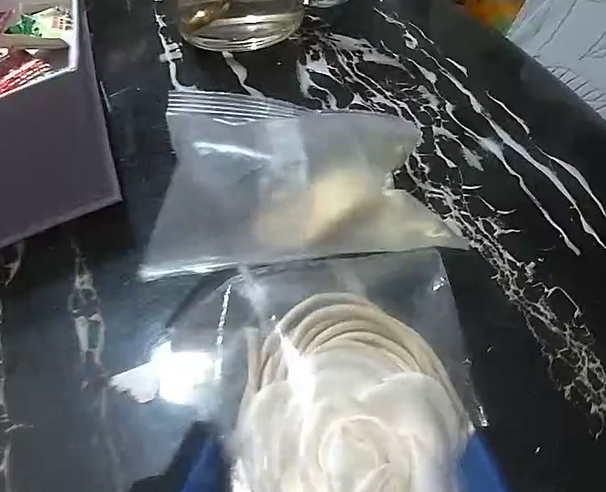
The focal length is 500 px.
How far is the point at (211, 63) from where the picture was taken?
248 mm
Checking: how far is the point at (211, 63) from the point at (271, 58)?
31 mm
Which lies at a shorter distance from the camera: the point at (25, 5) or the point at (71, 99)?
the point at (71, 99)
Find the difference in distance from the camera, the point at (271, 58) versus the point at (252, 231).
82 mm
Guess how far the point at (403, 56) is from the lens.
257 mm
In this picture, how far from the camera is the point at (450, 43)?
274 mm
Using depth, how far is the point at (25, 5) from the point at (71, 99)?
220 mm
